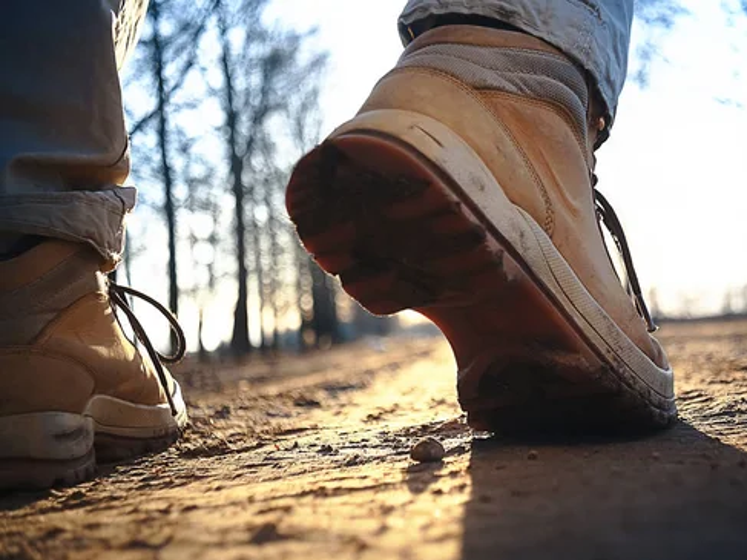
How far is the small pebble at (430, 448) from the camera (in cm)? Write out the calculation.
Opposite edges: (410, 451), (445, 451)
Physical size ≈ 5.6 cm
Size in the image = 445 − 410 = 35 px
Focal length ≈ 680 px
Distance from the camera = focal length × physical size / size in the image = 680 × 5.6 / 35 = 108.8 cm
